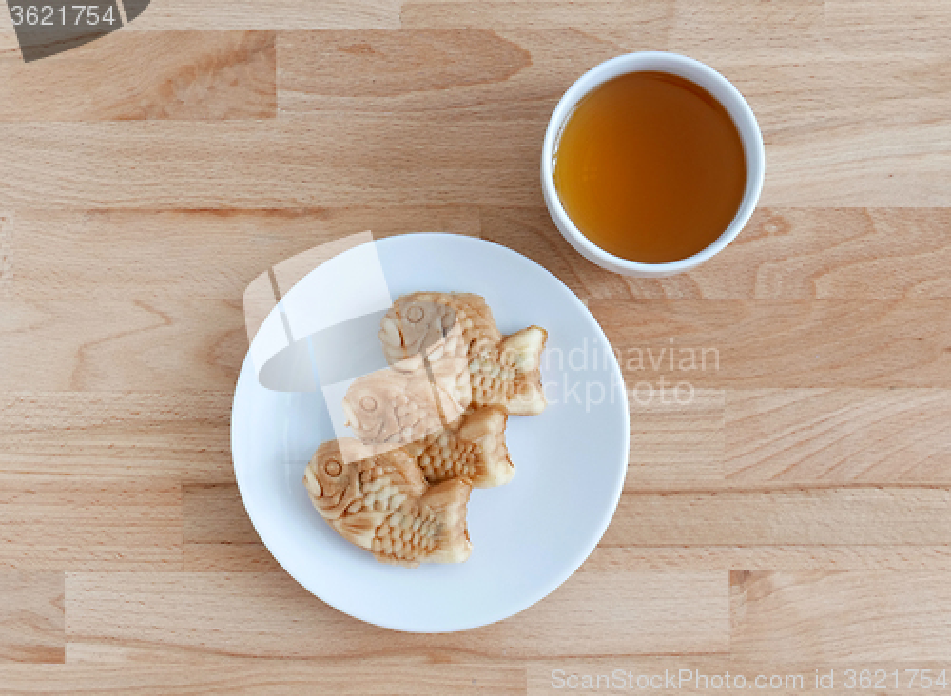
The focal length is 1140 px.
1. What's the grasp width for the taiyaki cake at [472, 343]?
4.4 centimetres
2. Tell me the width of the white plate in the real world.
17.6 centimetres
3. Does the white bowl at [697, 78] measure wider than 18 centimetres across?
no
